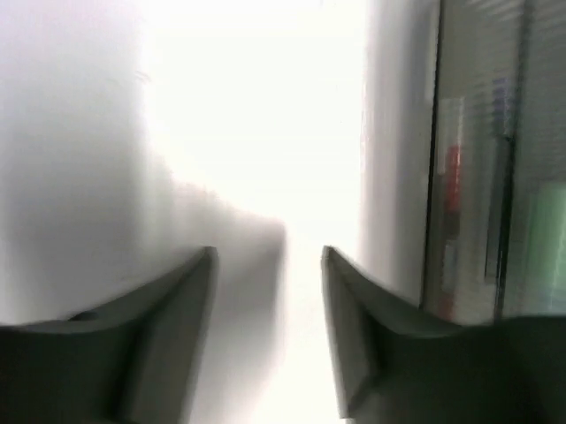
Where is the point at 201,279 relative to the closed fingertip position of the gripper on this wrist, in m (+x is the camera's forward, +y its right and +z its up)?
(-0.020, -0.024, -0.007)

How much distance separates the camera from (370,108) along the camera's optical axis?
19.9cm

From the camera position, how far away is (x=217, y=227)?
0.584 feet

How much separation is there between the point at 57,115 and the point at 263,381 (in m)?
0.170

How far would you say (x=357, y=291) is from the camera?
9.6 centimetres

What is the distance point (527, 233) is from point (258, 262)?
12.8 cm

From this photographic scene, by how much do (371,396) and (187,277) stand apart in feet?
0.211

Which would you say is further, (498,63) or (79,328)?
(498,63)

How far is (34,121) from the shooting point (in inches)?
5.76

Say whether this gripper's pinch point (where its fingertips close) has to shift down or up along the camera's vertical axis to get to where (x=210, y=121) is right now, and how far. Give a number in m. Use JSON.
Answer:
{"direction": "up", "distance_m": 0.064}

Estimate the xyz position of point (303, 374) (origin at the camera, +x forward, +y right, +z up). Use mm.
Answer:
(205, 12, -94)

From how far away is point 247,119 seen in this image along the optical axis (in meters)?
0.177

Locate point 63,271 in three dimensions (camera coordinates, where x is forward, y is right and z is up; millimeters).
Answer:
(156, -100, -25)

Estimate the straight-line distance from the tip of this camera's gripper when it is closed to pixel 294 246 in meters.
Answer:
0.047

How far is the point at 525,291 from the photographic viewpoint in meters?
0.154

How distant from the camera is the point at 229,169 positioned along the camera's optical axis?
17.7cm

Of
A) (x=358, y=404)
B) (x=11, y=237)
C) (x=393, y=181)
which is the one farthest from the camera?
(x=393, y=181)

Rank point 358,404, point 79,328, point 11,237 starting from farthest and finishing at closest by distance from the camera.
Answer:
point 11,237 → point 358,404 → point 79,328

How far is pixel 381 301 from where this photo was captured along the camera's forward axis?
0.292 ft

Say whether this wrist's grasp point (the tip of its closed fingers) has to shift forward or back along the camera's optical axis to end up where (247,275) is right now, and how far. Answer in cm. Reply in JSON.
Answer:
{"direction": "forward", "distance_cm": 3.7}

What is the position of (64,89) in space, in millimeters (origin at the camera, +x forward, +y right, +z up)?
(149, -95, 55)

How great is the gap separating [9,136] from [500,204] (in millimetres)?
222

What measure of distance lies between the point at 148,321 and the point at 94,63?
0.420 feet

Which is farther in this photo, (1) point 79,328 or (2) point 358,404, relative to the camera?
(2) point 358,404

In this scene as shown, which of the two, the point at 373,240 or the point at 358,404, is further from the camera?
the point at 373,240

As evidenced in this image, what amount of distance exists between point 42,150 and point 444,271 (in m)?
0.219

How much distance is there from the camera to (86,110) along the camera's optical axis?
15.2cm
